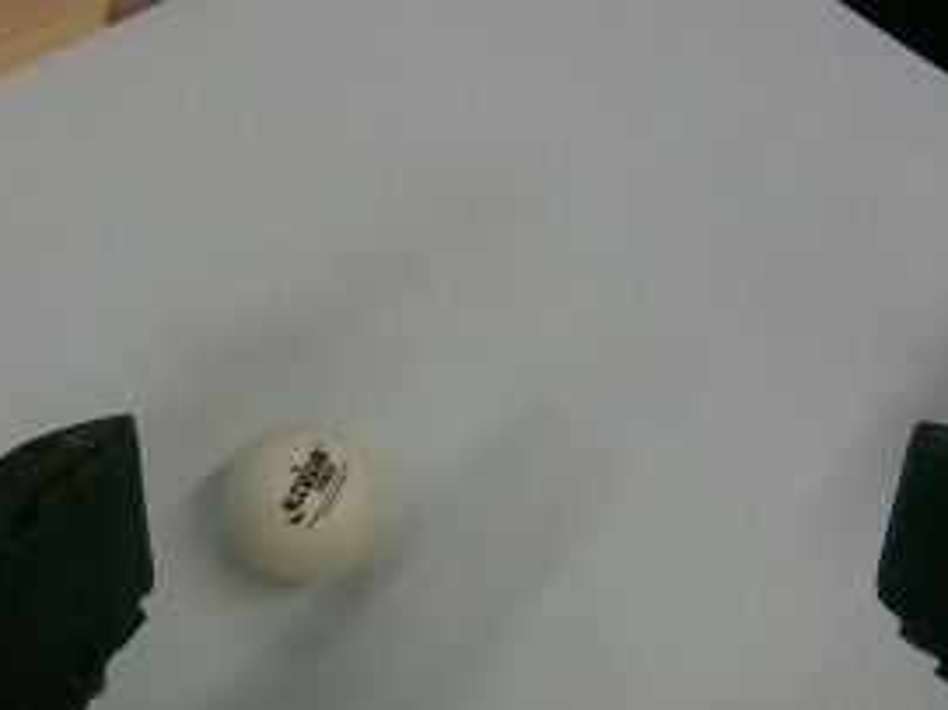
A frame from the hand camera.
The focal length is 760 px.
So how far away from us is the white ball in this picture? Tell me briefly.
0.176 metres, roughly.
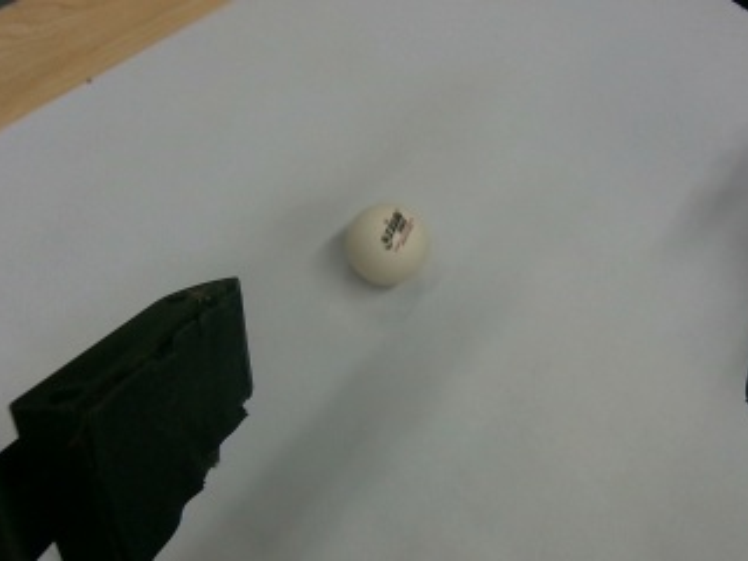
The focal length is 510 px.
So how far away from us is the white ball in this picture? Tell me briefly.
0.230 metres, roughly.
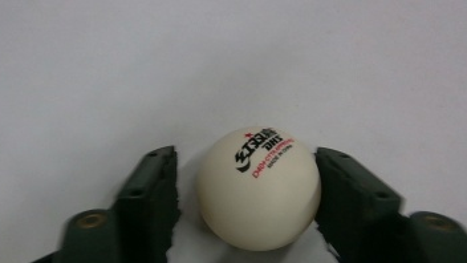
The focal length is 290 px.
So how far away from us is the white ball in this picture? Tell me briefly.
0.072 metres, roughly.
